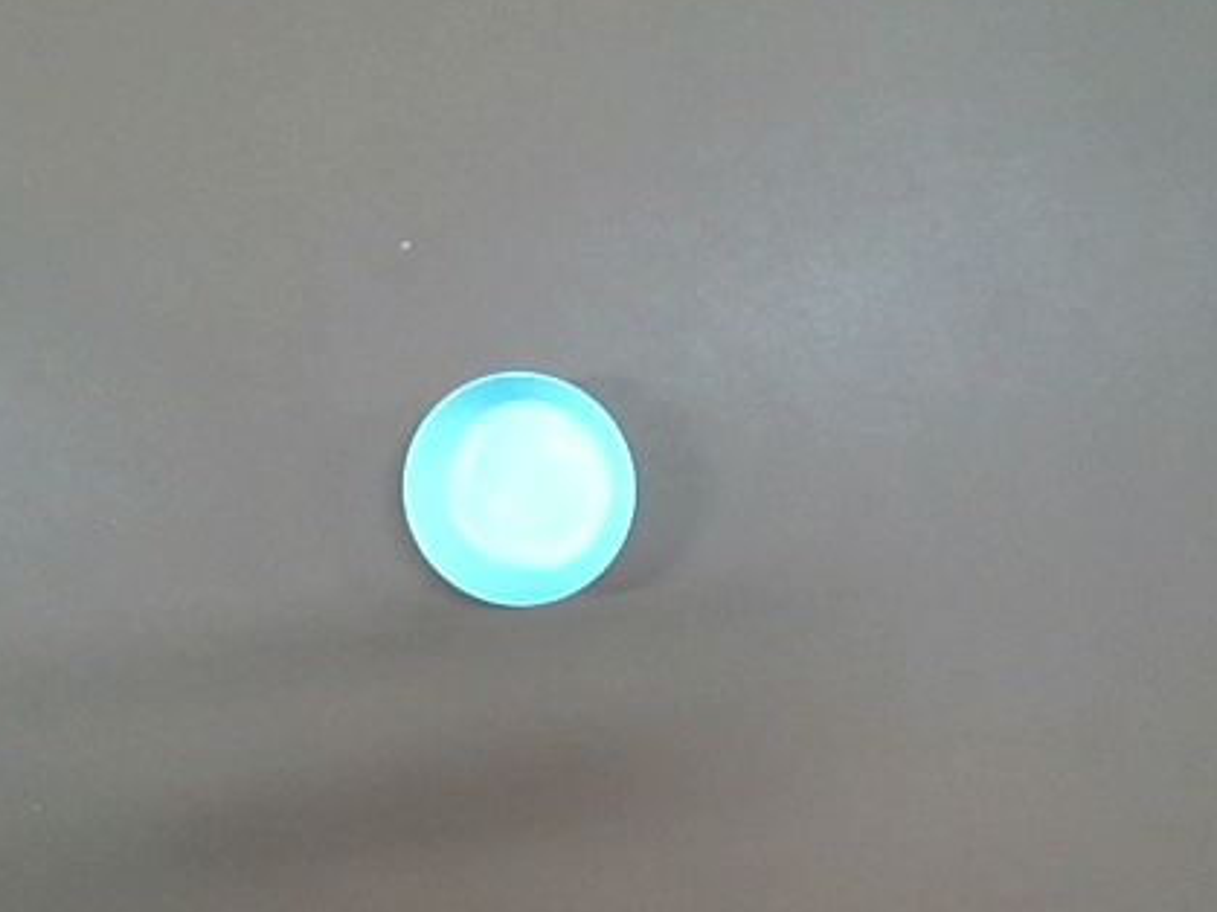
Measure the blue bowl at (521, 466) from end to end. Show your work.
True size: about 12.0 cm
Opposite edges: (519, 373), (519, 605)
Size in pixels = 605 - 373 = 232 px
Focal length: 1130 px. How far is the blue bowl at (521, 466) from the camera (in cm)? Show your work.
Distance = focal length * true size / size in pixels = 1130 * 12.0 / 232 = 58.4 cm
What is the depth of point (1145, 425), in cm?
58.6
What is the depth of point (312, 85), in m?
0.580
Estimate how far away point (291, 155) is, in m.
0.586
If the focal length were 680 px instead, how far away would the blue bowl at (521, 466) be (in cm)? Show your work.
Distance = focal length * true size / size in pixels = 680 * 12.0 / 232 = 35.2 cm
